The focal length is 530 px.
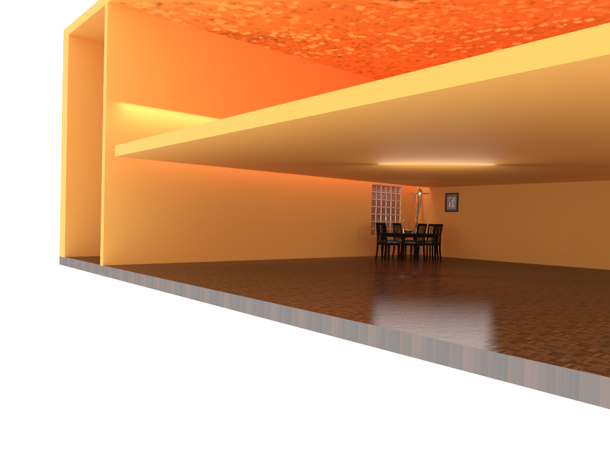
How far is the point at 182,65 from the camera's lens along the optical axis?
30.5ft

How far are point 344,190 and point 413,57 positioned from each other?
3165mm

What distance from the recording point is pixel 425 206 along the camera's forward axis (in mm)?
13416

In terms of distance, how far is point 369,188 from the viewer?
1251cm

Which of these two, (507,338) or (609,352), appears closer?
(609,352)

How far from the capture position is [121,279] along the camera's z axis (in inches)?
310

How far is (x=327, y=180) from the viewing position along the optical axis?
11628mm

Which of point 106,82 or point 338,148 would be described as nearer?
point 338,148

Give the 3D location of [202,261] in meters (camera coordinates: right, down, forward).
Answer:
(-1.87, 0.59, 9.66)

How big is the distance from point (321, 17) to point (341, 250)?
512cm

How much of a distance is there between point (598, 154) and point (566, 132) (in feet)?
5.95

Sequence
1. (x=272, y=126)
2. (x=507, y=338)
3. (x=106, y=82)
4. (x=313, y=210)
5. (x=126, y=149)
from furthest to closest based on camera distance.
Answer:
1. (x=313, y=210)
2. (x=106, y=82)
3. (x=126, y=149)
4. (x=272, y=126)
5. (x=507, y=338)

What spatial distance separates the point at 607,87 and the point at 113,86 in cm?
728

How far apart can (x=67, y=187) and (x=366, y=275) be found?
6.01 metres

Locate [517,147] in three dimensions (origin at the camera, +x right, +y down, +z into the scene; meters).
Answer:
(2.50, -0.96, 6.21)

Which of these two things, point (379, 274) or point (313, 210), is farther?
point (313, 210)

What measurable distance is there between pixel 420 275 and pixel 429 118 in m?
3.89

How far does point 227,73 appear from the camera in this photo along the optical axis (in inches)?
390

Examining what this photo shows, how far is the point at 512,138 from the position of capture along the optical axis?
18.2 ft

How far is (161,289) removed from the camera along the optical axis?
6.86 m

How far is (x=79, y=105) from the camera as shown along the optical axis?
33.2 ft

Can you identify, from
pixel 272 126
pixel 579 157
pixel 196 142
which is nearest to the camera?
pixel 272 126

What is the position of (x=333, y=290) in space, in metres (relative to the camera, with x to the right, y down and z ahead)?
(0.32, 0.71, 6.06)
